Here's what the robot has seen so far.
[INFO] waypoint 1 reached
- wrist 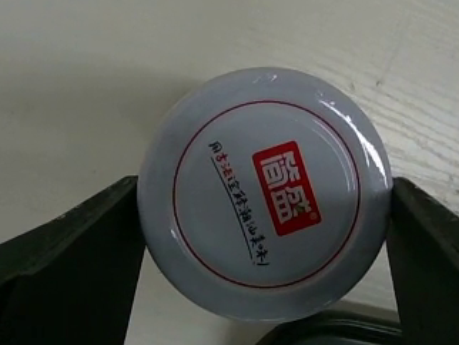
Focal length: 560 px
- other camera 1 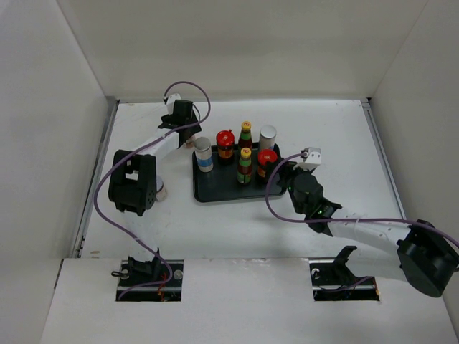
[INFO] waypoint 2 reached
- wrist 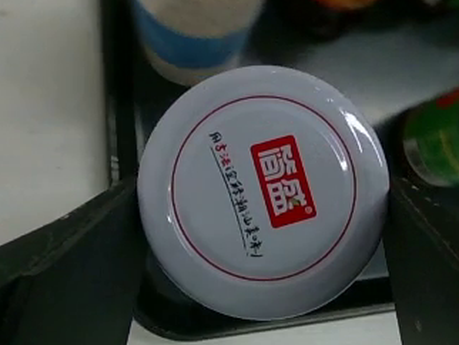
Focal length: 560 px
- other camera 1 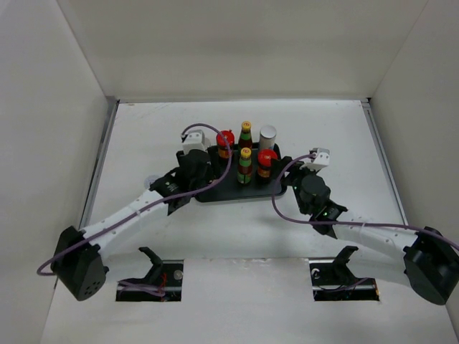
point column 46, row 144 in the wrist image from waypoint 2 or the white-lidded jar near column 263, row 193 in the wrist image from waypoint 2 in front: the white-lidded jar near column 263, row 193 in the wrist image from waypoint 2
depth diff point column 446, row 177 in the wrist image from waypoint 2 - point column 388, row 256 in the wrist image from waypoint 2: 5.8 inches
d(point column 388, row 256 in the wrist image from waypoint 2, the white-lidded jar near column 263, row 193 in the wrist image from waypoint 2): 1.5 inches
